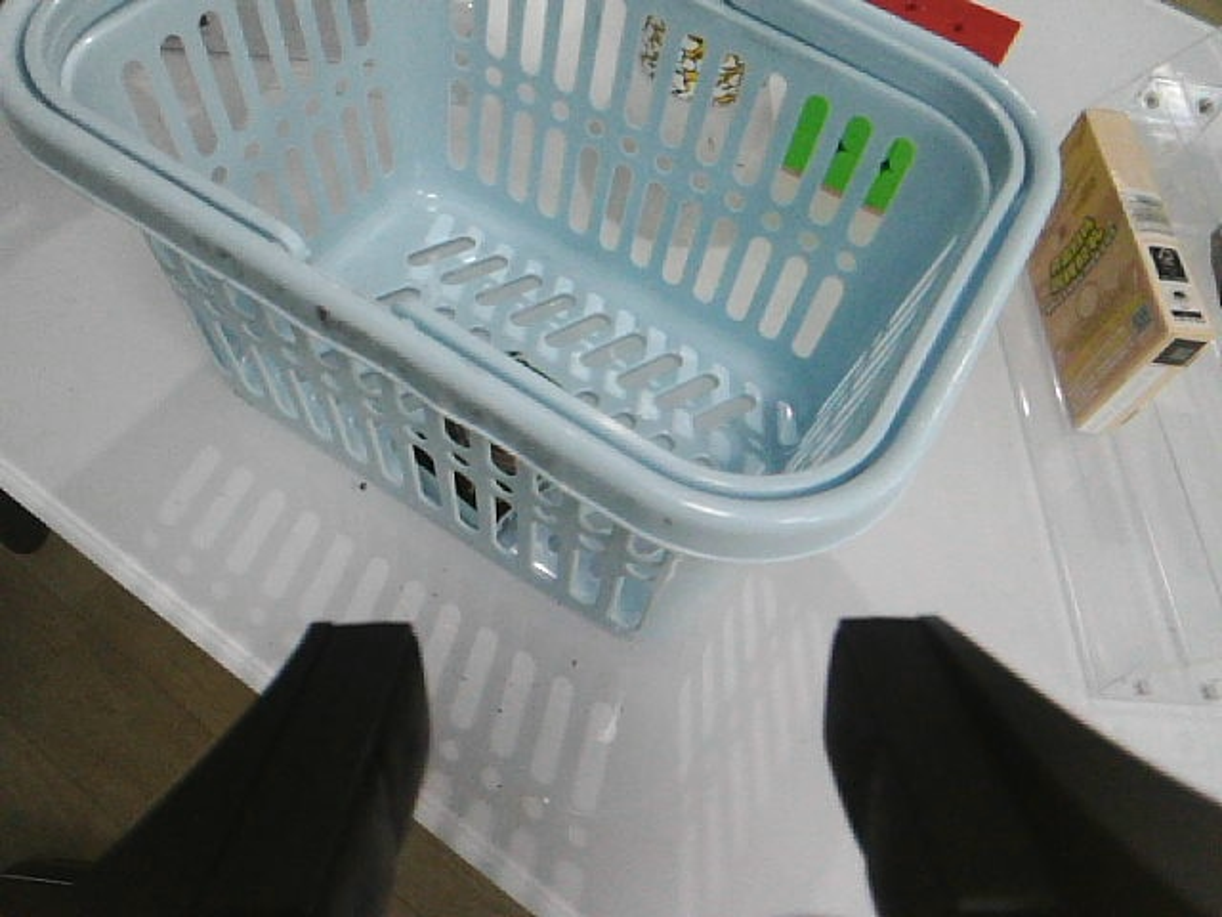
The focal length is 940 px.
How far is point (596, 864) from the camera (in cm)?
35.9
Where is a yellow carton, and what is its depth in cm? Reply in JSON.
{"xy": [1117, 270], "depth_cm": 46.2}
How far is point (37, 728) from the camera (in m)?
1.086
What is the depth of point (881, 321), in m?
0.401
